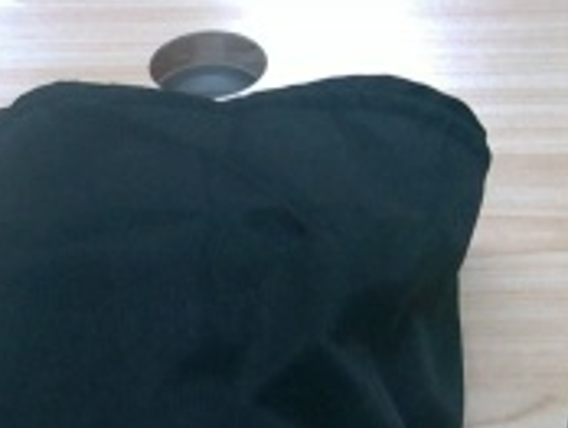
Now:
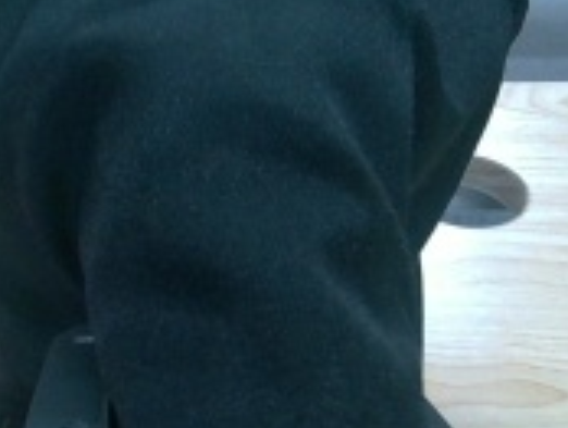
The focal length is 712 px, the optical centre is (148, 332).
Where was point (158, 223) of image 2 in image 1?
moved
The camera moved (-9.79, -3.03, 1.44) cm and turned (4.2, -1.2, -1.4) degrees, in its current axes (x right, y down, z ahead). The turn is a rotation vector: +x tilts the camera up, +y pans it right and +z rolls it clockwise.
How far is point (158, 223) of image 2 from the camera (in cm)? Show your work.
Match in image 1: it moved, so can't triangulate
Depth by eye ≈ 7.2 cm
